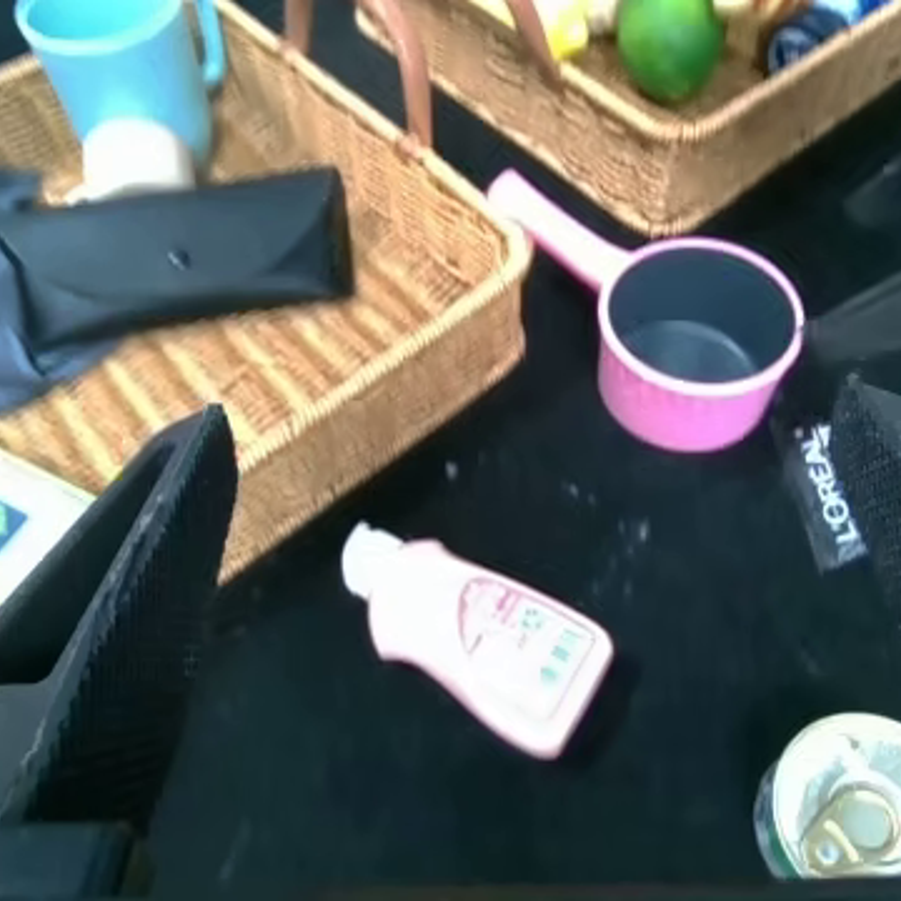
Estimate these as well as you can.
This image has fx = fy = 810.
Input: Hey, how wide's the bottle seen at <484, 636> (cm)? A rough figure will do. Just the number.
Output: 5
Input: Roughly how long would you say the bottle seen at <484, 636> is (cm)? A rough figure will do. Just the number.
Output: 11
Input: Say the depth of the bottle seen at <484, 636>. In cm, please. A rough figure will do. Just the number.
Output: 30
